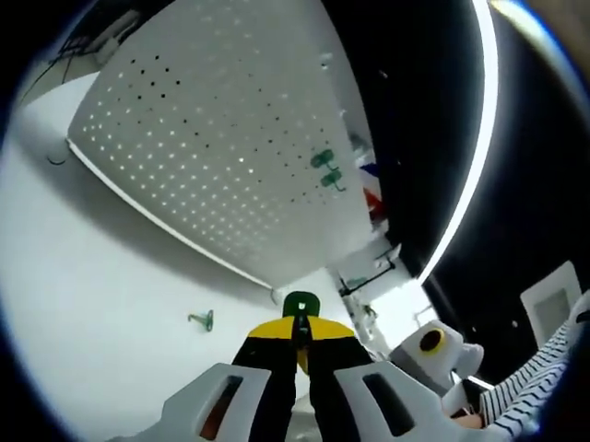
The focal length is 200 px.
[request] Can you measure the pegboard at (221, 157) to the spot at (440, 182)? [cm] Just the number.
[reply] 327.7
[request] Which one is farther, camera-wise: the green hook at (298, 306) or the loose hook at (202, 319)?
[reply] loose hook
[request] Where along the depth axis is the pegboard at (221, 157), counting from the camera? [cm] Just the number.
[reply] 26.4
[request] How much is the distance from the loose hook at (202, 319) to the green hook at (298, 306)? [cm] Just the number.
[reply] 27.1
[request] Tell me how far it is between the spot at (349, 149) and the spot at (442, 335). [cm] Just the number.
[reply] 31.1
[request] Please compare the spot at (440, 182) and the spot at (349, 149) and say which is nearer to the camera.
[reply] spot at (349, 149)
